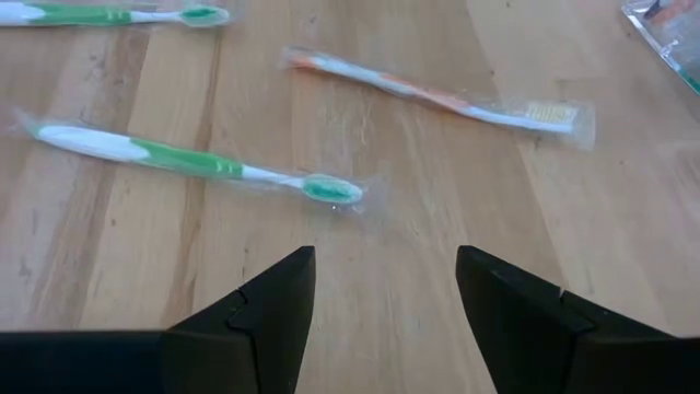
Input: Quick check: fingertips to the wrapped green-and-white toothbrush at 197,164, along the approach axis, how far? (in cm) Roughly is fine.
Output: 9
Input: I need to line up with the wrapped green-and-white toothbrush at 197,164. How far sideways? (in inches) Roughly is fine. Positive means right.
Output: -4
